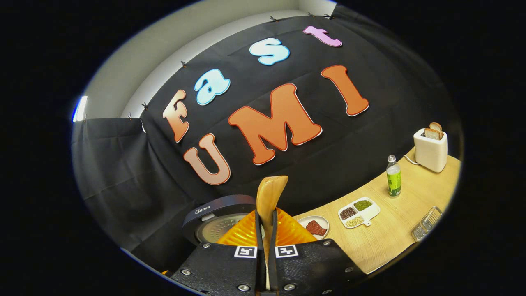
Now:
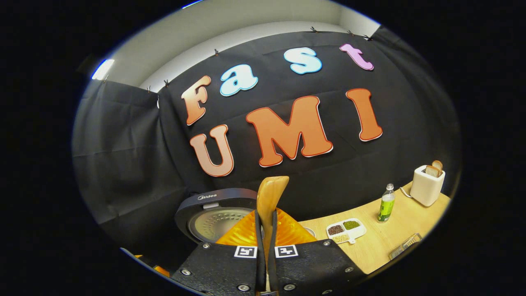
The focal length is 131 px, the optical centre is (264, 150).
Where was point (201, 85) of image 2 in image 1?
[177, 100]
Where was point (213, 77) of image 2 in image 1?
[186, 89]
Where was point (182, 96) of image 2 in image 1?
[163, 115]
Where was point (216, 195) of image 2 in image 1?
[209, 206]
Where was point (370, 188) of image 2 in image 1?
[373, 162]
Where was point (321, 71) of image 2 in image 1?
[290, 58]
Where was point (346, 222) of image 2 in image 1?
[357, 203]
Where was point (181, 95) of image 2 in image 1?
[162, 115]
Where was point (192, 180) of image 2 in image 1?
[197, 193]
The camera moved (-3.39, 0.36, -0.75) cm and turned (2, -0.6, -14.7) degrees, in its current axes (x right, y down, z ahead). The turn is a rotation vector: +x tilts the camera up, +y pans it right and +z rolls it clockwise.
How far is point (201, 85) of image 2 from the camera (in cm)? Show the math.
In image 1: (177, 100)
Lens distortion: too large to triangulate
Depth ~ 69.2 cm
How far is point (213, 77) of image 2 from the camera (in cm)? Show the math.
In image 1: (186, 89)
Lens distortion: too large to triangulate
Depth ~ 67.2 cm
